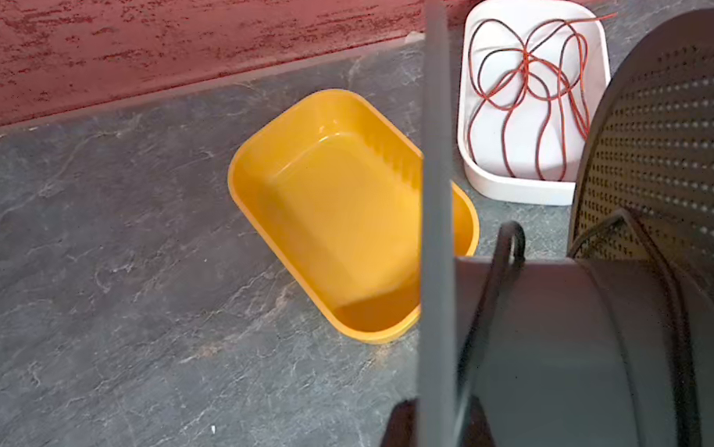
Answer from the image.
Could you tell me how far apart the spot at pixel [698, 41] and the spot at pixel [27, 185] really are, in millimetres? 705 mm
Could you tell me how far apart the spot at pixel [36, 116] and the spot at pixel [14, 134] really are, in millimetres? 32 mm
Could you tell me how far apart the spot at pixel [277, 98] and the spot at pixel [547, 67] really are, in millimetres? 341 mm
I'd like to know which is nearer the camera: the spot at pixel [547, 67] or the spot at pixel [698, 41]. the spot at pixel [698, 41]
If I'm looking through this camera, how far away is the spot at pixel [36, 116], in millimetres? 709 mm
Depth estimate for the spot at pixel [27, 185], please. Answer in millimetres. 656 mm
